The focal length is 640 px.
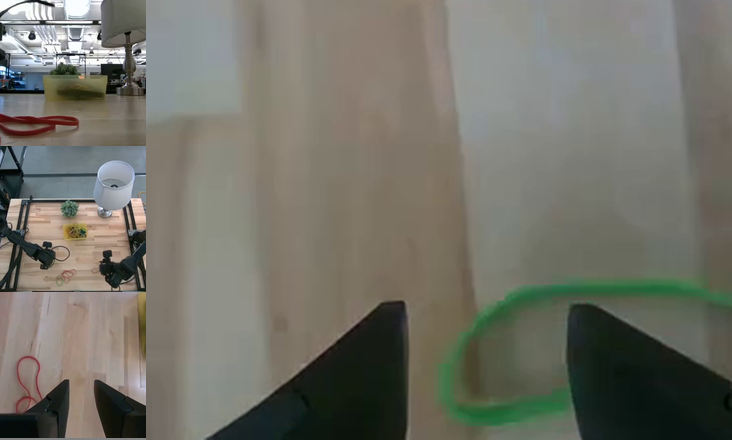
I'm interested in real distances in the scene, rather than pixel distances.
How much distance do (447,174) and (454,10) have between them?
1.26 inches

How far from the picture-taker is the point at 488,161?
0.409ft

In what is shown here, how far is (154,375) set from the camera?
0.431 ft

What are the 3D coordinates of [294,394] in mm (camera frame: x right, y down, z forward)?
(-16, 20, 72)

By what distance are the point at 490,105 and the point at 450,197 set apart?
20 millimetres

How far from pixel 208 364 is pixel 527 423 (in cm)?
6.6

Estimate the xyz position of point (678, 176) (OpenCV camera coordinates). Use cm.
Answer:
(4.6, -0.8, 12.2)

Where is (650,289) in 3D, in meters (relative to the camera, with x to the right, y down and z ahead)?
(0.041, 0.013, 0.123)

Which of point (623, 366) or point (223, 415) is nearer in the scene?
point (623, 366)

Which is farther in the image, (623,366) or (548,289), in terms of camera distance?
(548,289)

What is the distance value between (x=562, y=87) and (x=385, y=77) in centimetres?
3.5

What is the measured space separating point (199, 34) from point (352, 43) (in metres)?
0.032

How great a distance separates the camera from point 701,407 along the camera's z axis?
6.9cm

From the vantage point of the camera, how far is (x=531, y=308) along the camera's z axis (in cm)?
12.5

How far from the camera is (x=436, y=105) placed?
0.411ft

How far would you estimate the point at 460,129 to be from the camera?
125 mm

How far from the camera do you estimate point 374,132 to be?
126 mm

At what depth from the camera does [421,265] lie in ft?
0.414

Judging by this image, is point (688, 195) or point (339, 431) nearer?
point (339, 431)

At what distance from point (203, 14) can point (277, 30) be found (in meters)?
0.016

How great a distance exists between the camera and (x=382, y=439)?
80mm
